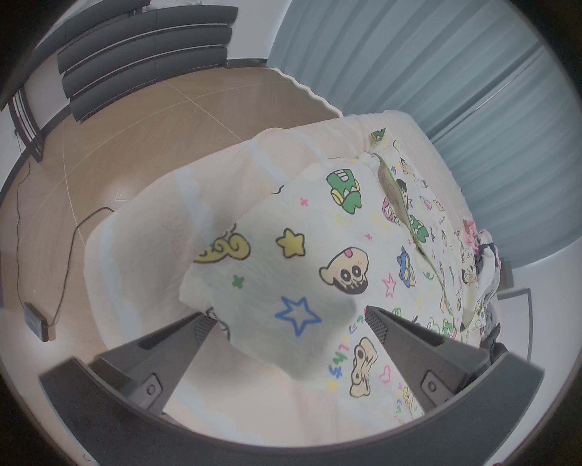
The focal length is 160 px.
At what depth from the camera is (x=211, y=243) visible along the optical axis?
9.8 cm

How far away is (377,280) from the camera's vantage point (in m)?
0.13

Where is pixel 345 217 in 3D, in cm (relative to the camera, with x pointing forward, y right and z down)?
(14.5, 5.2, -1.4)

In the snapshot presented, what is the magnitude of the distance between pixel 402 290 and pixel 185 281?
0.20 m

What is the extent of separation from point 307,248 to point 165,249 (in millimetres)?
101

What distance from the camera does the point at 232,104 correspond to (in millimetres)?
759

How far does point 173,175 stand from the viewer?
4.55 inches

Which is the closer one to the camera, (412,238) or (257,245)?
(257,245)

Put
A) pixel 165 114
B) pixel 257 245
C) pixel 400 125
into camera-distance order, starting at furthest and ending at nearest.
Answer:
pixel 165 114
pixel 400 125
pixel 257 245

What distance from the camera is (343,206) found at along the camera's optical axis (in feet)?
0.48

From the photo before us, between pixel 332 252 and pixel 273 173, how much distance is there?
8.9 cm

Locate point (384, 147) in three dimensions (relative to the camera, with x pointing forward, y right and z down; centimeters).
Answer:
(20.5, 14.6, -13.3)

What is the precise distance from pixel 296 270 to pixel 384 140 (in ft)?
0.82

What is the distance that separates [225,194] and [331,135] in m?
0.19

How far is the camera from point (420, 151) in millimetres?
466

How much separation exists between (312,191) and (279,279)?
8.1cm

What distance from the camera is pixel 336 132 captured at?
22.7 centimetres

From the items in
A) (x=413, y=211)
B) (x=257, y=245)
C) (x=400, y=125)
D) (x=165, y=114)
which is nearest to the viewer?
(x=257, y=245)

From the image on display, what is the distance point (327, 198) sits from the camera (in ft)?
0.46

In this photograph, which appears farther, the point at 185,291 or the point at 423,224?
the point at 423,224

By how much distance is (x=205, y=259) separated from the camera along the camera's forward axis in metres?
0.09

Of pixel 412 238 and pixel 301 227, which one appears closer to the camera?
pixel 301 227

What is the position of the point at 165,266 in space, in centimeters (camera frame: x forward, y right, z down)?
(8.4, -8.0, 2.2)
